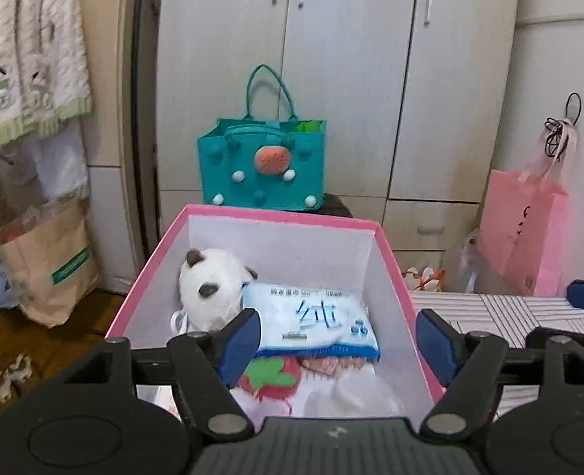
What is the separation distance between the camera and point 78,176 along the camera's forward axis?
1.111 m

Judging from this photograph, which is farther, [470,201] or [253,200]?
[470,201]

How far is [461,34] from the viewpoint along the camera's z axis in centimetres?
90.1

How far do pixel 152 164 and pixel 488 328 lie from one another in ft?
3.476

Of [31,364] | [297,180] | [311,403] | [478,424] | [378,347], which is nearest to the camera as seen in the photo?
[478,424]

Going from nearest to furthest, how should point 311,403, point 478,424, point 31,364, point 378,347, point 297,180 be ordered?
point 478,424 < point 311,403 < point 378,347 < point 297,180 < point 31,364

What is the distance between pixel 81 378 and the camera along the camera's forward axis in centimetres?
7.7

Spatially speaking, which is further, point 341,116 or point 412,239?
point 412,239

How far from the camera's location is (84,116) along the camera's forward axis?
1072mm

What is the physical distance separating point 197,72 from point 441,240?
96.7cm

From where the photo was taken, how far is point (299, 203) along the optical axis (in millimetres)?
931

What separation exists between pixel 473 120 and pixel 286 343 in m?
1.032

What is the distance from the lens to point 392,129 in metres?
1.044

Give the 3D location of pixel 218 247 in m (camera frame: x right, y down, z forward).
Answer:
(-0.080, 0.010, 0.400)

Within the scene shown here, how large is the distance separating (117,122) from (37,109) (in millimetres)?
316

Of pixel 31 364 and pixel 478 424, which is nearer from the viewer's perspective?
pixel 478 424

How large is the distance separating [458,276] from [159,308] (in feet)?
3.574

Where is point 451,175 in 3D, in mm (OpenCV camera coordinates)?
(513, -202, 1121)

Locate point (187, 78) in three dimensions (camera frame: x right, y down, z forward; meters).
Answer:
(-0.299, -0.436, 0.943)

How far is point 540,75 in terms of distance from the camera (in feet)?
2.717

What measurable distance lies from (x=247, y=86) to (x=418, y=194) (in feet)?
2.064

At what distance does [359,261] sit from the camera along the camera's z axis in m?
0.398

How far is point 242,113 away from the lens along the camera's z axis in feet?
3.269
